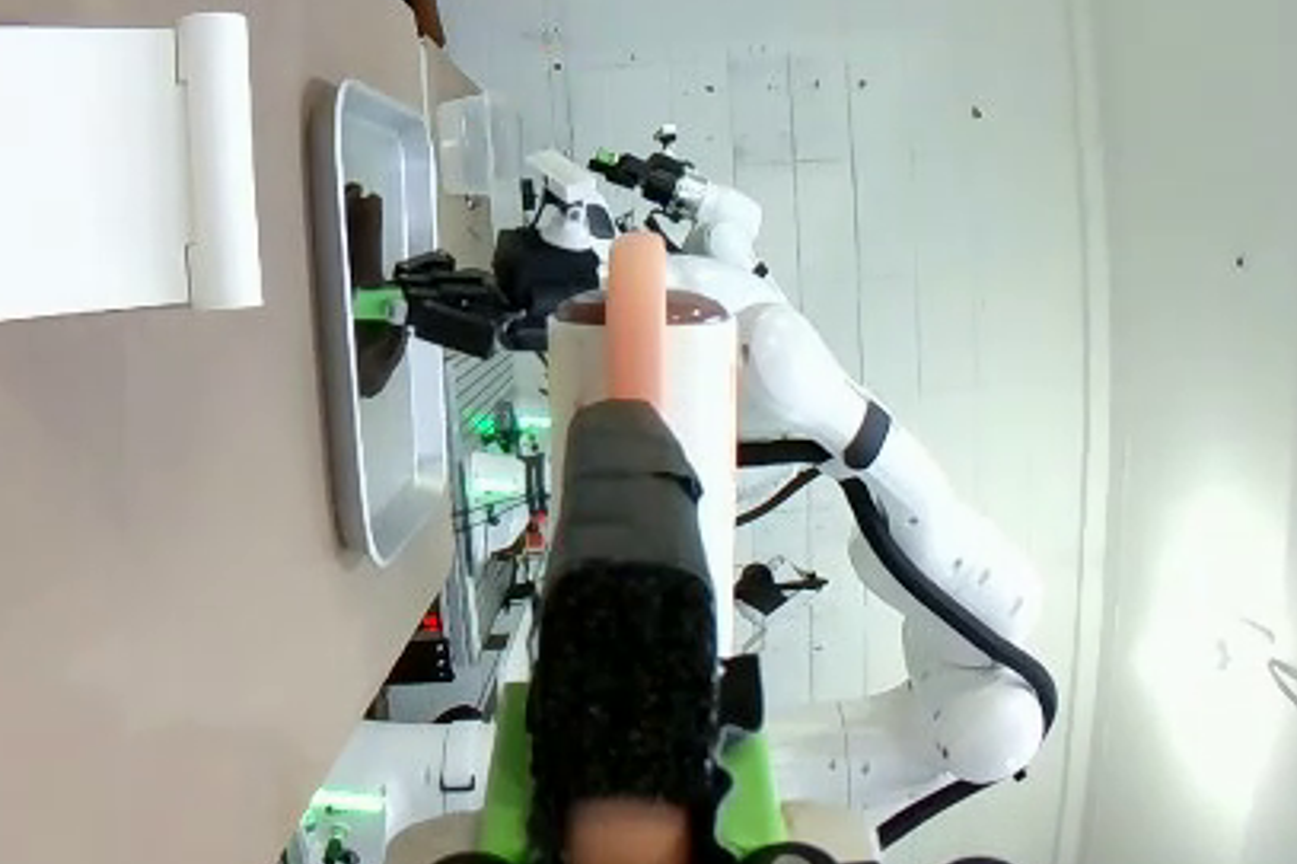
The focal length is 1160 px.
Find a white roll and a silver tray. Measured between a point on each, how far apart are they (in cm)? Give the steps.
White roll: at (224, 256), depth ≈ 39.9 cm
Silver tray: at (364, 460), depth ≈ 87.5 cm
Gap across the image ≈ 11.2 cm
Depth gap = 87.5 - 39.9 = 47.6 cm
Straight-line distance = √(gap across the image² + depth gap²) = √(11.2² + 47.6²) = 48.9 cm
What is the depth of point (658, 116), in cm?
391.0
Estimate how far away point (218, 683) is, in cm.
56.4
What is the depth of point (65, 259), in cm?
37.7
